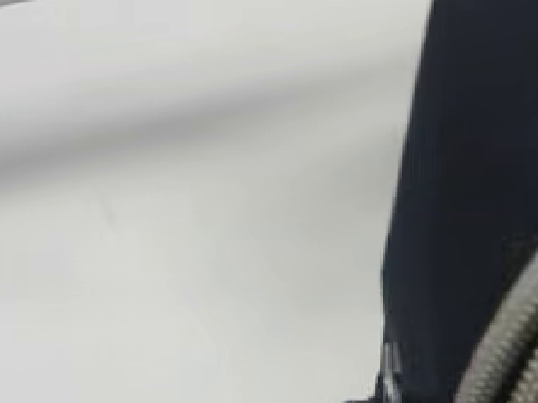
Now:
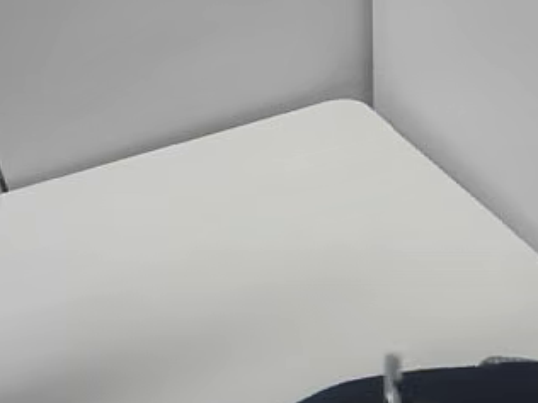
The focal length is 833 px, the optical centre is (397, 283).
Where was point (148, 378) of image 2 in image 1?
[295, 119]
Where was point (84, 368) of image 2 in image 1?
[224, 112]
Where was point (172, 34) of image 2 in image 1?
out of view
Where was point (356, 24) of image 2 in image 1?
out of view
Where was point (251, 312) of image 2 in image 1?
[395, 70]
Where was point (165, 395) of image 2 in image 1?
[316, 131]
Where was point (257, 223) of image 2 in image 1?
[388, 8]
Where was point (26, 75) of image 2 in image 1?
out of view
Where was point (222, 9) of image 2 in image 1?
out of view
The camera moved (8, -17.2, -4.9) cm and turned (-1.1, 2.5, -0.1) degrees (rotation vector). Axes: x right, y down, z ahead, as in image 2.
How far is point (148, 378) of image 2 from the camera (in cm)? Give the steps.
Match in image 1: (295, 119)
Lens distortion: small
Without the rotation = (295, 119) rotated by (1.1, -2.5, 0.1) degrees = (258, 101)
Disparity in y = 101 - 378 = -277 px
Pixels from centre = 101 - 283 = -182 px
Depth = (focal length * move down - pixels from centre * move ahead) / disparity = (833 * (-17.2) - (-182) * (-4.9)) / (-277) = (-14327.6 - 891.8) / (-277) = -15219.4 / (-277) = 54.9 cm
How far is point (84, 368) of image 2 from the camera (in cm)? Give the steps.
Match in image 1: (224, 112)
Lens distortion: small
Without the rotation = (224, 112) rotated by (1.1, -2.5, 0.1) degrees = (185, 93)
Disparity in y = 93 - 368 = -275 px
Pixels from centre = 93 - 283 = -190 px
Depth = (focal length * move down - pixels from centre * move ahead) / disparity = (833 * (-17.2) - (-190) * (-4.9)) / (-275) = (-14327.6 - 931) / (-275) = -15258.6 / (-275) = 55.5 cm
